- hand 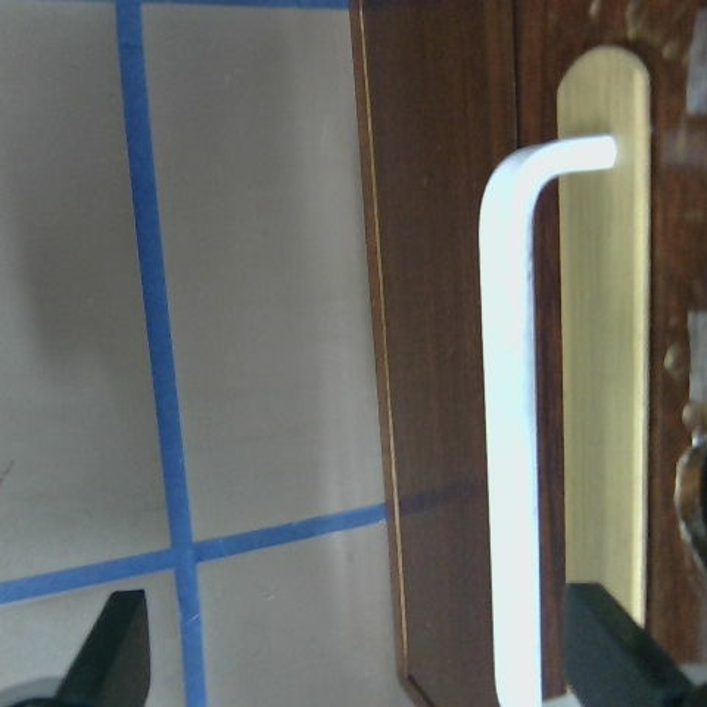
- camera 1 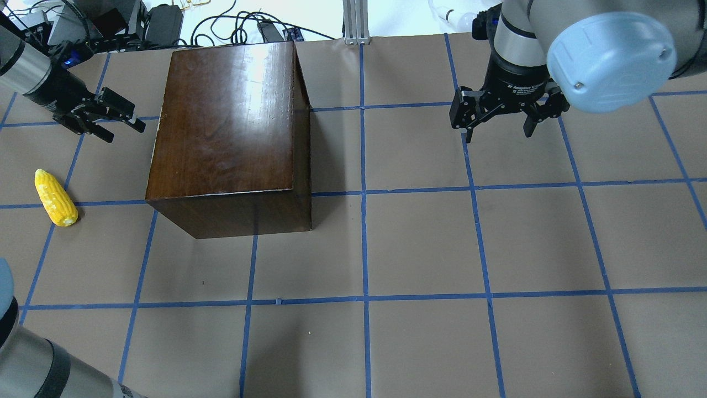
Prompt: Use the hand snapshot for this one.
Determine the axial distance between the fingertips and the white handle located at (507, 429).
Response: 18 mm forward.

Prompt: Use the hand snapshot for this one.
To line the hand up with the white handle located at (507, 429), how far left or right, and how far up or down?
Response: It needs 41 mm right and 37 mm up.

